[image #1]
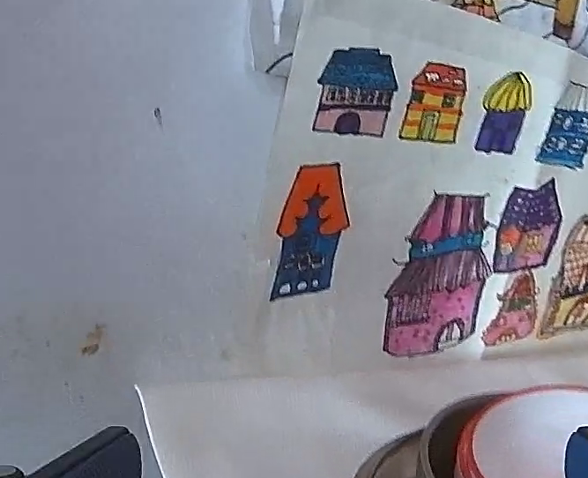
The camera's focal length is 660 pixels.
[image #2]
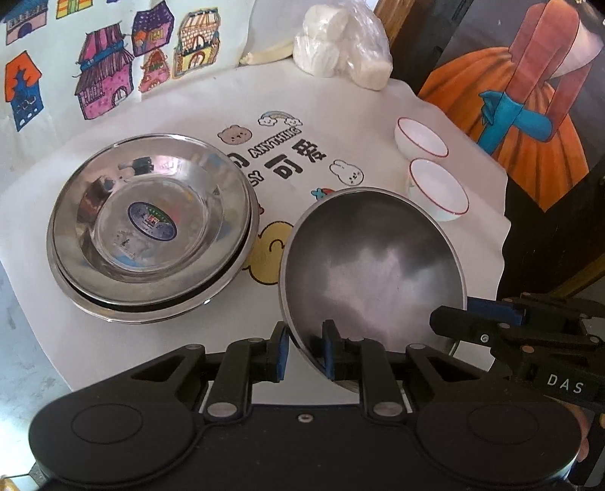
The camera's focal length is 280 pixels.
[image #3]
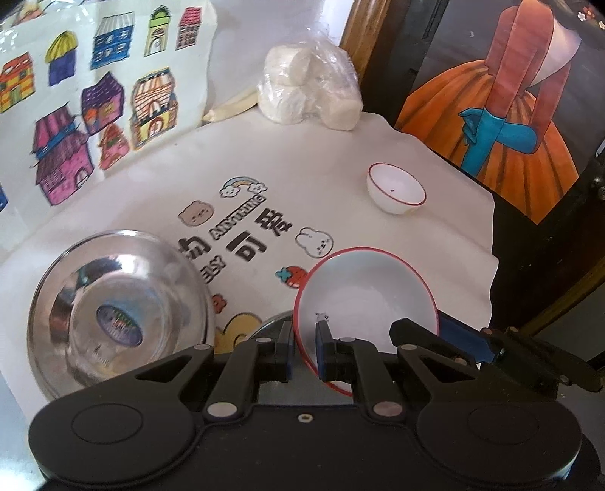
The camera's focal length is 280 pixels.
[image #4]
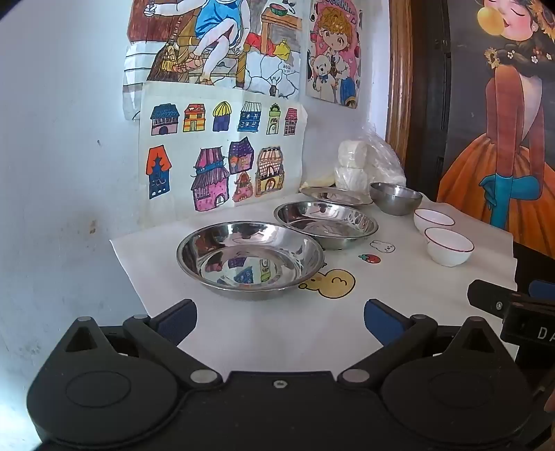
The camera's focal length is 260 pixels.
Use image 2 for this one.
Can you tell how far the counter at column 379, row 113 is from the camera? 0.421m
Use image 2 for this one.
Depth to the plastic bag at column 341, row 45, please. 0.390m
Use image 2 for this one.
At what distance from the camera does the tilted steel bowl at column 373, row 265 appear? 0.177m
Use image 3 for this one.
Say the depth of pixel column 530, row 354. 0.133m
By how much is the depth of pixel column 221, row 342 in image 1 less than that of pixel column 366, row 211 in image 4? 0.173m
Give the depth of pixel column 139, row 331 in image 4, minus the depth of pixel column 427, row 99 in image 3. -0.600m
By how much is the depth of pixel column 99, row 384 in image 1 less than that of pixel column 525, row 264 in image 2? 0.516m
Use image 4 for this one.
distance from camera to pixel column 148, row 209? 0.369m
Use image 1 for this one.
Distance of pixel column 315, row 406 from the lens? 0.362m
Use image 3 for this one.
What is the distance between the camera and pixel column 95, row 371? 0.158m
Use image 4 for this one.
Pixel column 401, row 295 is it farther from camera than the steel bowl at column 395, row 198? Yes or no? no
